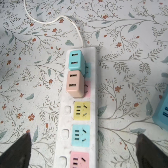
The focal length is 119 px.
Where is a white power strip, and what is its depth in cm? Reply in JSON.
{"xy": [94, 115], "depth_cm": 22.8}
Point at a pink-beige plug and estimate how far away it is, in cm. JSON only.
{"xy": [75, 83], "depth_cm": 21.4}
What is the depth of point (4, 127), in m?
0.296
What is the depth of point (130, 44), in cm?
30.5
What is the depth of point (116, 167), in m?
0.213
